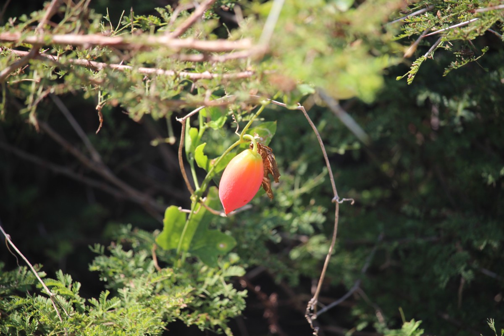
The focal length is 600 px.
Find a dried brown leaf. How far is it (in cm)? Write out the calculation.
Position in the image: (268, 168)
Edge pixels: (264, 144), (272, 198)
Size in pixels = sqrt((272 - 264)**2 + (198 - 144)**2) = 55 px
True size ~ 3.7 cm
Depth = focal length * true size / size in pixels = 600 * 3.7 / 55 = 40.4 cm
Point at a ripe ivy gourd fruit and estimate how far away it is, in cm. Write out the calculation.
Position in the image: (241, 179)
Edge pixels: (224, 212), (256, 145)
Size in pixels = sqrt((256 - 224)**2 + (212 - 145)**2) = 74 px
True size ~ 4.8 cm
Depth = focal length * true size / size in pixels = 600 * 4.8 / 74 = 38.9 cm
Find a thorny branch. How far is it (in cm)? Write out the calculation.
Position in the image: (139, 69)
Edge pixels: (10, 51), (252, 75)
Size in pixels = sqrt((252 - 10)**2 + (75 - 51)**2) = 243 px
True size ~ 14.5 cm
Depth = focal length * true size / size in pixels = 600 * 14.5 / 243 = 35.8 cm
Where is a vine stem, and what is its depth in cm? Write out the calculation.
Position in the image: (334, 199)
Edge pixels: (252, 95), (316, 334)
Size in pixels = sqrt((316 - 252)**2 + (334 - 95)**2) = 247 px
True size ~ 17.9 cm
Depth = focal length * true size / size in pixels = 600 * 17.9 / 247 = 43.5 cm
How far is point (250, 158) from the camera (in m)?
0.379
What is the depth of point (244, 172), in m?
0.378
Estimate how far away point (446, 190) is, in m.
0.591
